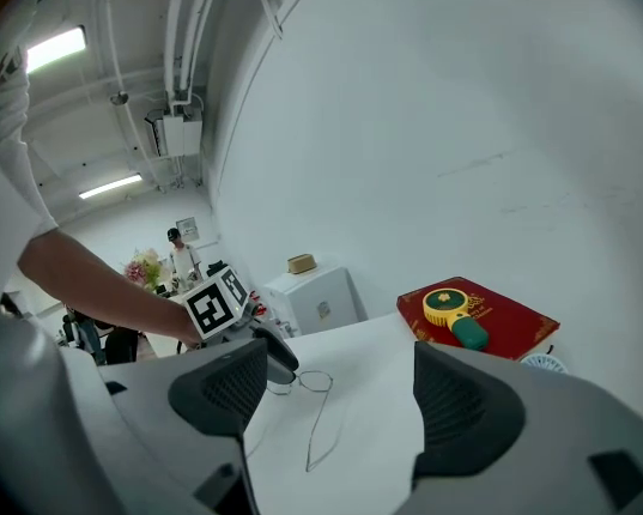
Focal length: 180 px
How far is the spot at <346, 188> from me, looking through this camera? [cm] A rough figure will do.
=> 63 cm.
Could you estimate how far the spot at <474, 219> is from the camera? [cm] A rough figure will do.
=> 33 cm.
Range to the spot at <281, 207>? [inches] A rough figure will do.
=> 43 in.
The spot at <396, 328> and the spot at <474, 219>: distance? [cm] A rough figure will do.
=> 31 cm.
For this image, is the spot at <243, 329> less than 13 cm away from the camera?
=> Nope.
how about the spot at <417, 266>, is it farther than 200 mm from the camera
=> Yep.
